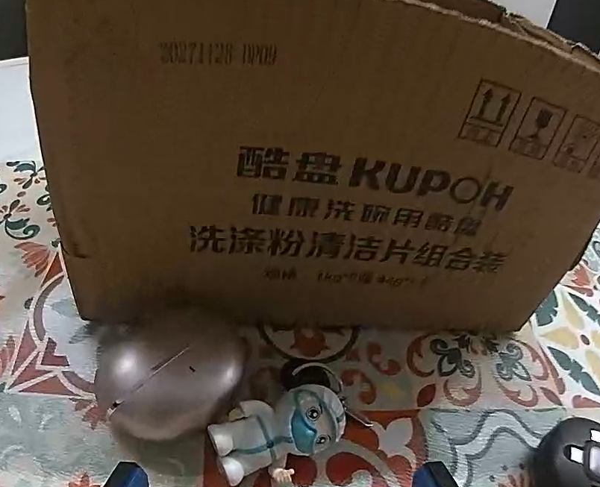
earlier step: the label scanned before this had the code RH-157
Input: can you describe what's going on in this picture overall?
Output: a cardboard box with dark printed writing stands on a colorful patterned surface. in front of it are a shiny pinkish rounded object and a small toy figure lying down. part of a dark object shows at the right edge.
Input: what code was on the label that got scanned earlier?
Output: the code on the label was RH-157.
Input: How far back from the lens is pixel column 307, row 209? Round it.
Output: About 16 centimeters
Input: What is the Euclidean distance between the point seen at column 580, row 482 and the silver egg seen at column 170, row 385? Round it.
Output: About 17 centimeters
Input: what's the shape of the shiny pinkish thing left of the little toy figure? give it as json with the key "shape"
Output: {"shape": "egg-like"}
